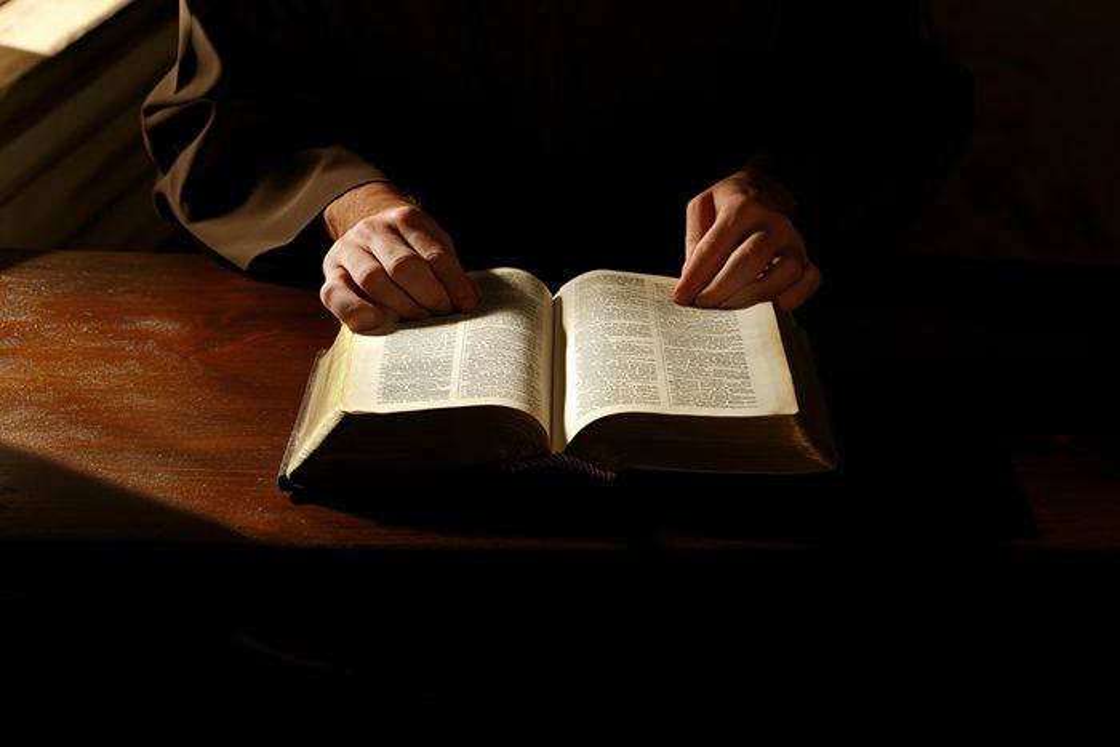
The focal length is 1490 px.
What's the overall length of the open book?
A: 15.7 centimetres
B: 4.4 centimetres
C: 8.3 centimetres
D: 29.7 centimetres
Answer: D
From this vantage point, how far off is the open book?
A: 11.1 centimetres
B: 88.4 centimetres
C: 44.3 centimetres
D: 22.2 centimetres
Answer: B
